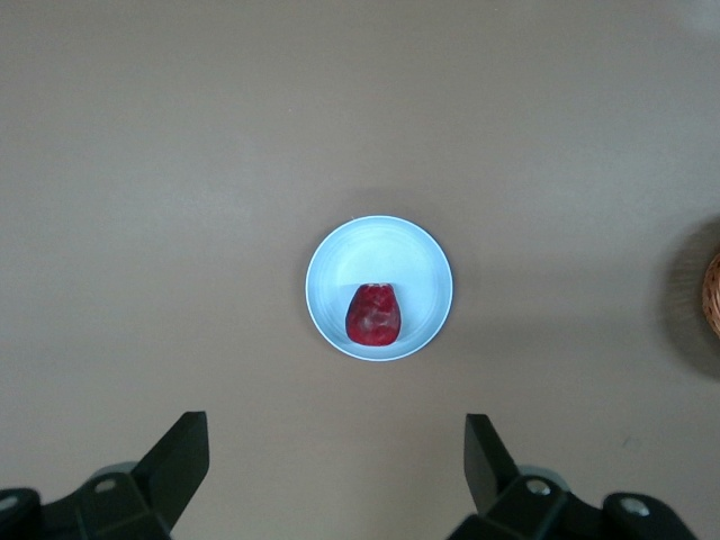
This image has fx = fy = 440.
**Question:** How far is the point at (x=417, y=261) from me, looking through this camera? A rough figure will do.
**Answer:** 24in.

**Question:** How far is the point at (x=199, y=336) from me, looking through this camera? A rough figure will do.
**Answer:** 25in.

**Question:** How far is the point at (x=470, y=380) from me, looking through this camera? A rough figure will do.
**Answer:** 25in.

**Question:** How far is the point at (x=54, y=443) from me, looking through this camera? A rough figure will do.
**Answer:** 25in.

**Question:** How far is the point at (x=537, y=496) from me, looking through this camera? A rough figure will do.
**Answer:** 4in.

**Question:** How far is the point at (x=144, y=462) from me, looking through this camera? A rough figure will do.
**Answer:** 5in.

